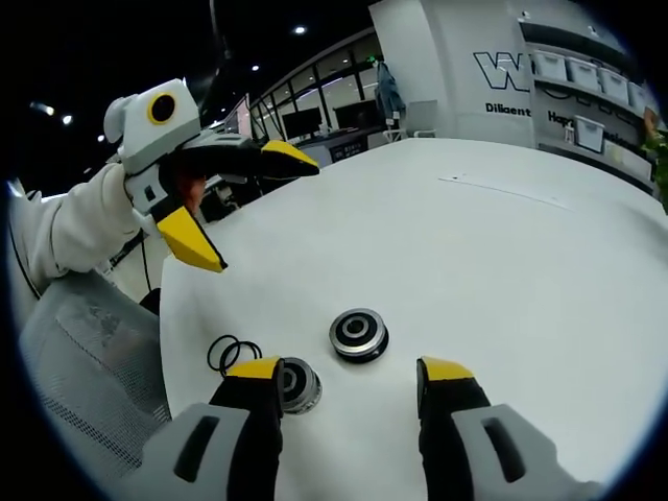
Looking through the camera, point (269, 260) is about 0.308 meters away.
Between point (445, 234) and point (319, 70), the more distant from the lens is point (319, 70).
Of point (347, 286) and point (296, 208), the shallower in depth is point (347, 286).
